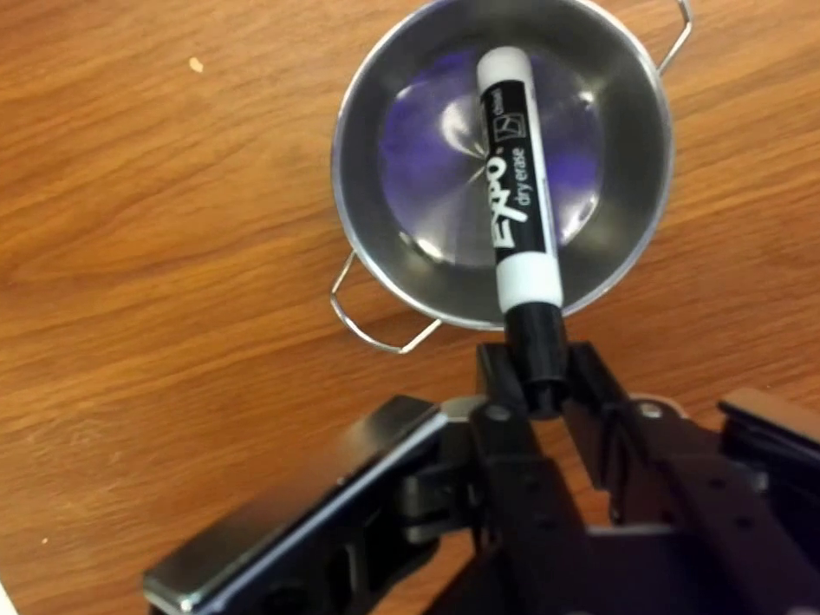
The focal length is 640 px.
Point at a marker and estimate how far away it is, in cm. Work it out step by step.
Location: (524, 239)
Edge pixels: (491, 235), (554, 228)
Apparent span = sqrt((554 - 491)^2 + (235 - 228)^2) = 63 px
Physical span: about 1.7 cm
Depth = focal length * physical span / apparent span = 640 * 1.7 / 63 = 17.3 cm
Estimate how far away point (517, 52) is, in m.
0.20
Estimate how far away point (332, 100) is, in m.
0.25
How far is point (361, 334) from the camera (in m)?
0.27
